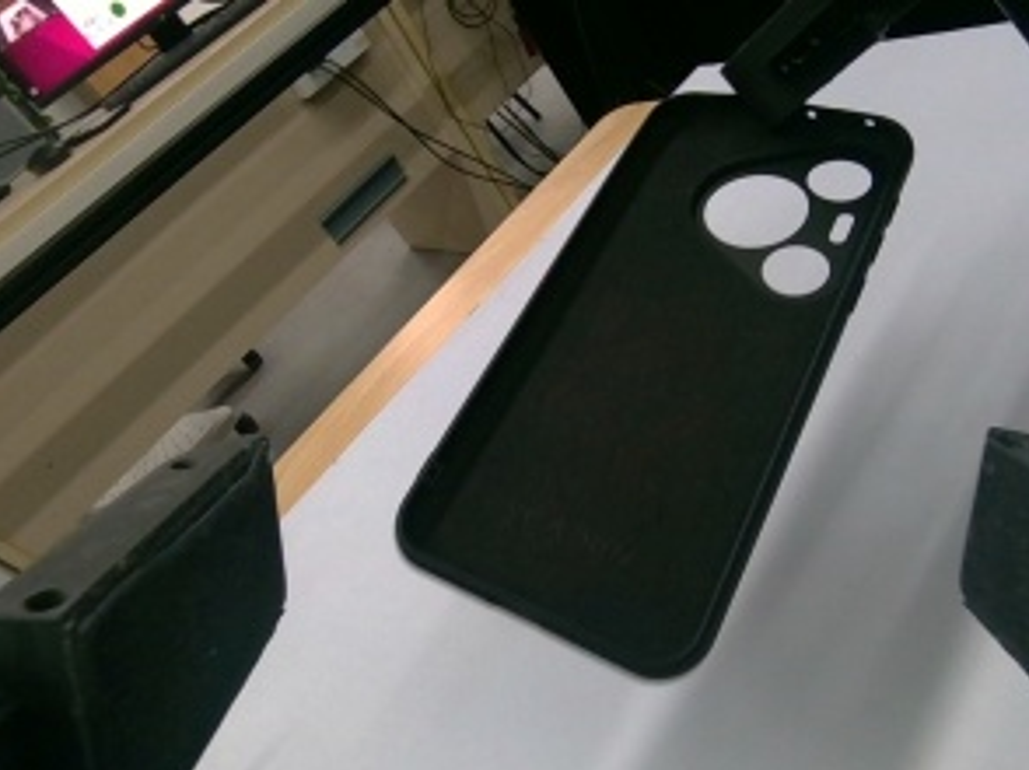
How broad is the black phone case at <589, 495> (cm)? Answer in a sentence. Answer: Edge to edge, the black phone case at <589, 495> spans 7.8 centimetres.
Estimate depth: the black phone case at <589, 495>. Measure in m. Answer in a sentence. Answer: From where the picture was taken, the black phone case at <589, 495> is about 0.179 metres away.
